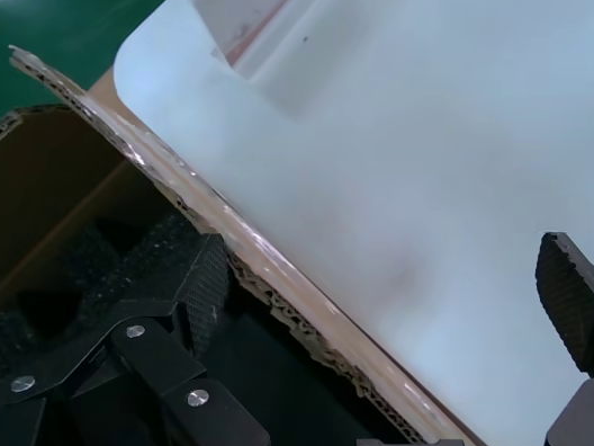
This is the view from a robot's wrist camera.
Depth reading at the point at <542, 197> (centimeters)? Number only.
37.3

How far apart, point to point, are the point at <304, 139> and the point at <491, 399> (centimeters)? Number only.
24.4

Determine the distance from the point at <295, 150> to the point at <542, 197>. Give it in centimeters. Number only.
20.0

